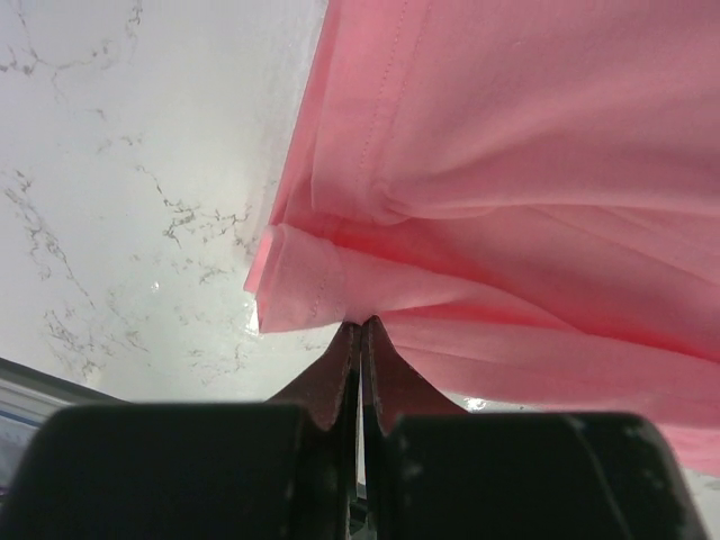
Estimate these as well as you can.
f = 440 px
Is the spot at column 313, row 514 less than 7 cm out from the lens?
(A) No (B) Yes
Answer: B
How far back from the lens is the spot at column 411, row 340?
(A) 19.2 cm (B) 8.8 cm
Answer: A
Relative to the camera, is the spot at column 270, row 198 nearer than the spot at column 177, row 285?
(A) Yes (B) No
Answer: A
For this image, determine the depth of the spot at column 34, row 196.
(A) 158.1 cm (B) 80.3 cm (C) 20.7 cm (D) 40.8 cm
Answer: C
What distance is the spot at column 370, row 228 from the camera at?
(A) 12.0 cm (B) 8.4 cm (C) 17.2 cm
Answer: C
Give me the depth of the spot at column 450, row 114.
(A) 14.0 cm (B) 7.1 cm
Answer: A
